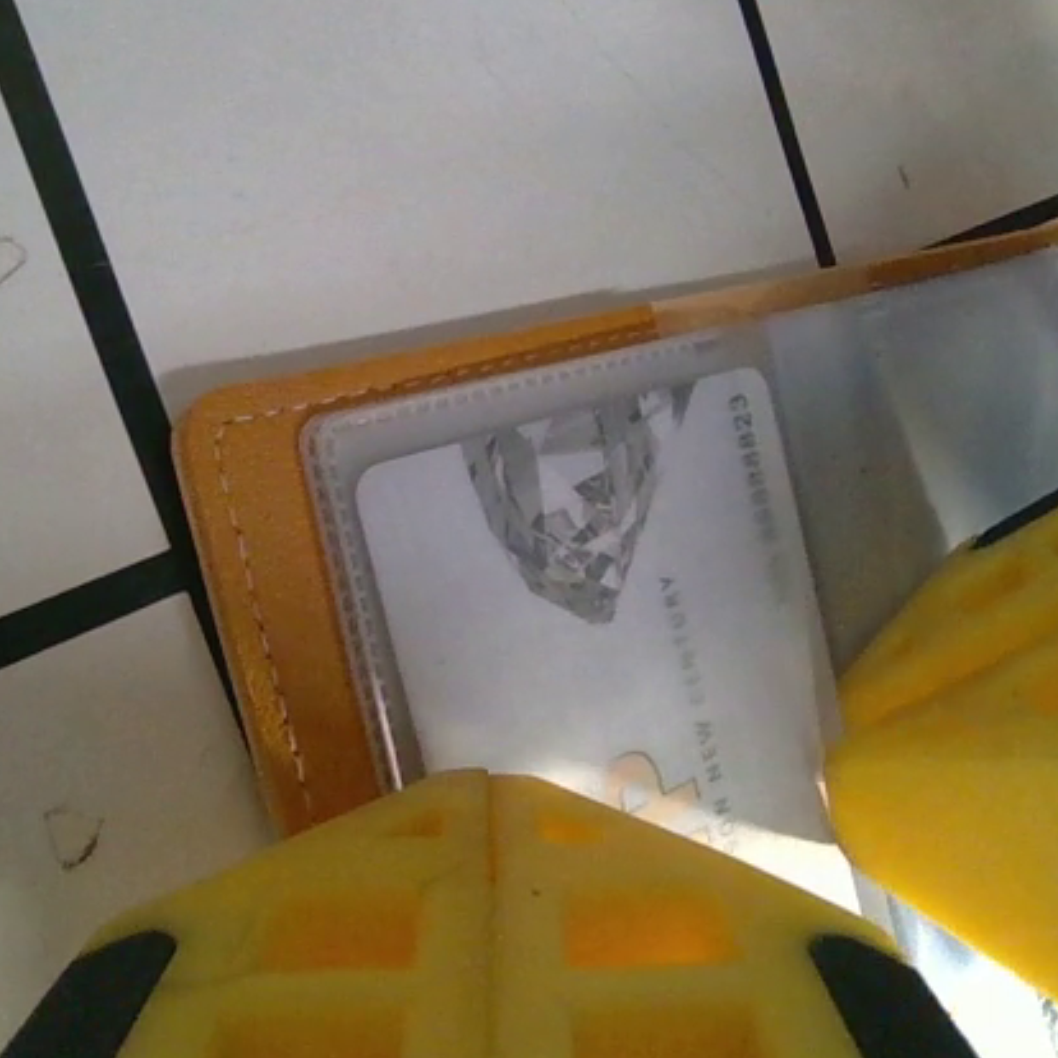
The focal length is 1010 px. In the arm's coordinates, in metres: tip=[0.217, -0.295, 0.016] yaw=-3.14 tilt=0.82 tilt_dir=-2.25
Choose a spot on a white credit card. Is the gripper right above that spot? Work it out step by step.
White credit card: at (596, 609)
Going straight down, the gripper lands at: (424, 811)
Offset right in the image ~ 0.015 m
Offset up in the image ~ 0.020 m
Image right, in the arm's axes = (cos(yaw), sin(yaw)) = (cos(-3.14), sin(-3.14)) = (-1.000, -0.002)
Image up, in the arm's axes = (-sin(yaw), cos(yaw)) = (0.002, -1.000)
Move = offset right * image right + offset up * image up = 0.015 * (-1.000, -0.002) + 0.020 * (0.002, -1.000) = (-0.015, -0.020) m
Target = tip + move = (0.217, -0.295) + (-0.015, -0.020) = (0.202, -0.315) m
Distance to move = sqrt((-0.015)**2 + (-0.020)**2) = 0.025 m
Lined up (within 0.02 m)? 0.025 >= 0.02, so no
